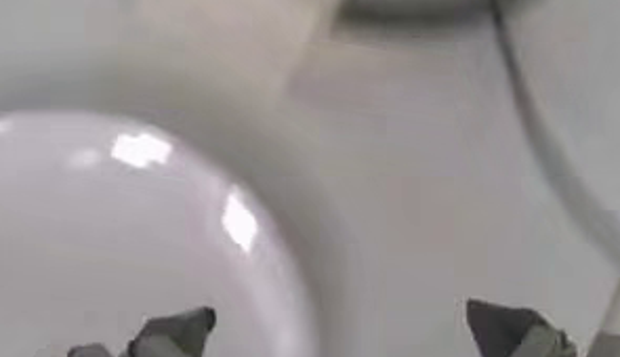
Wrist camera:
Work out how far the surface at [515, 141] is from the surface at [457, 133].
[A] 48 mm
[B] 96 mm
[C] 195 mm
[A] 48 mm
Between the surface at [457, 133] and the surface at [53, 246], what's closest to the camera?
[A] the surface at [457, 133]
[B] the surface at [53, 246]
[B] the surface at [53, 246]
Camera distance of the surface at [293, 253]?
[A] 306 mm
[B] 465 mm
[B] 465 mm
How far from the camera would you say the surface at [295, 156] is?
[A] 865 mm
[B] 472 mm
[B] 472 mm
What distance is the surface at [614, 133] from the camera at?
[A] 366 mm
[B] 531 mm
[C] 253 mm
[B] 531 mm
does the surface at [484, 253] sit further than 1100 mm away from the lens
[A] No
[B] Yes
[A] No
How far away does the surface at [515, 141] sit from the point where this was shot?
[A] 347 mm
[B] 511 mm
[B] 511 mm
